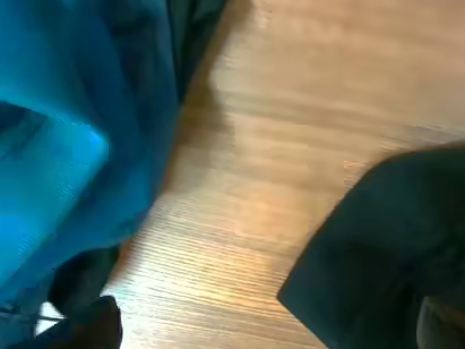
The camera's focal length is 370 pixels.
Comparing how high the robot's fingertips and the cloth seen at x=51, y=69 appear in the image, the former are lower.
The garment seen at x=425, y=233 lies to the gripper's right.
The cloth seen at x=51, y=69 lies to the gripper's left.
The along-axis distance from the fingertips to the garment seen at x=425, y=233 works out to 14 cm.
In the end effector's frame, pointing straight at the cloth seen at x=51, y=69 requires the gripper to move up.
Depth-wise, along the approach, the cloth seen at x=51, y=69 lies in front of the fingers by 7 cm.
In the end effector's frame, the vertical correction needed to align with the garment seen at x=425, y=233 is 7 cm down.
